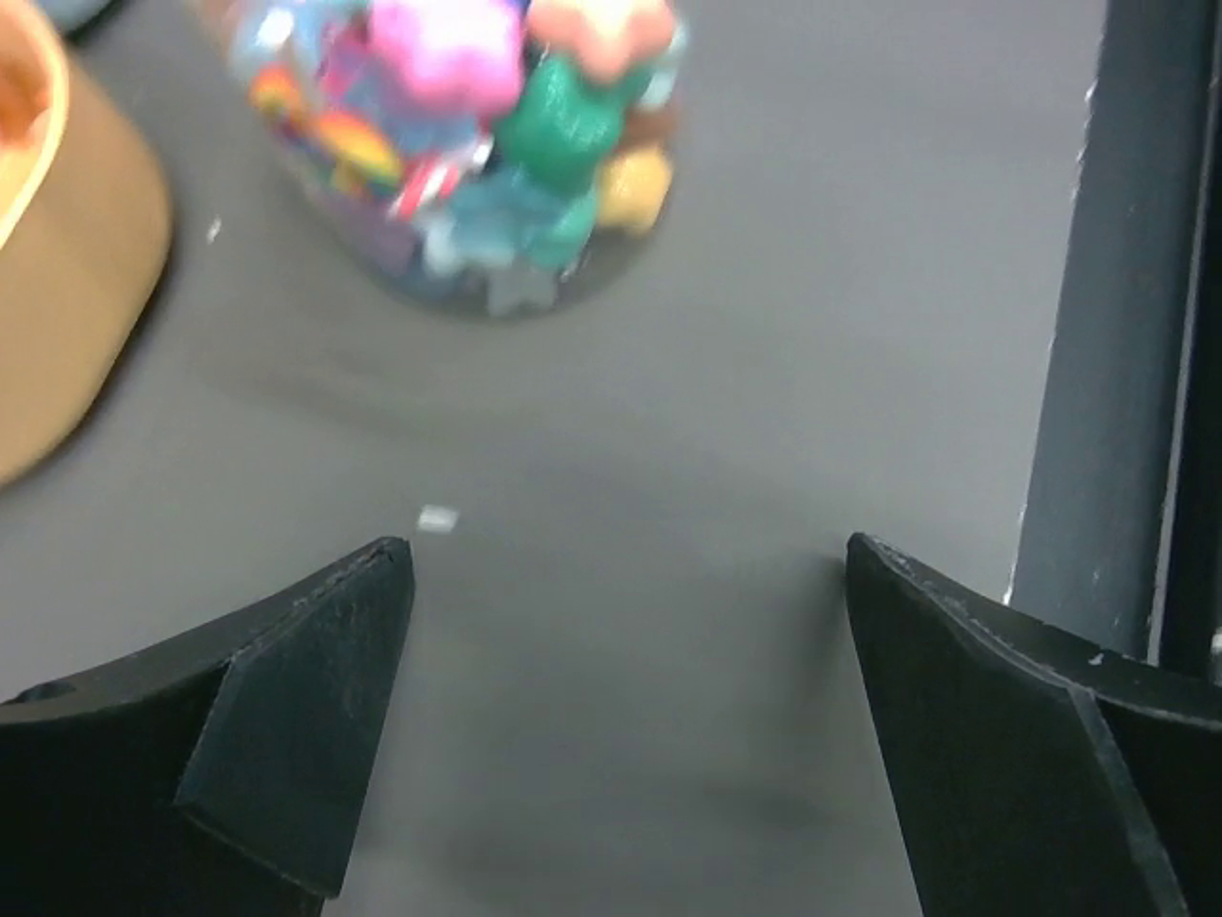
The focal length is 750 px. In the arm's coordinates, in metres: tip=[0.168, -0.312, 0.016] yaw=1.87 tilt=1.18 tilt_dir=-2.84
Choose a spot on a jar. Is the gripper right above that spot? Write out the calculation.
Jar: pixel (478, 144)
Going straight down, the gripper lands at: (626, 563)
Error right in the picture ≈ -0.025 m
Error up in the picture ≈ 0.065 m
Picture right, in the arm's axes = (cos(yaw), sin(yaw)) = (cos(1.87), sin(1.87)) = (-0.295, 0.956)
Picture up, in the arm's axes = (-sin(yaw), cos(yaw)) = (-0.956, -0.295)
Move = error right * picture right + error up * picture up = -0.025 * (-0.295, 0.956) + 0.065 * (-0.956, -0.295) = (-0.055, -0.043) m
Goal = tip + move = (0.168, -0.312) + (-0.055, -0.043) = (0.113, -0.355) m
Distance to move = sqrt((-0.055)^2 + (-0.043)^2) = 0.070 m
Lined up (within 0.02 m)? 0.070 >= 0.02, so no
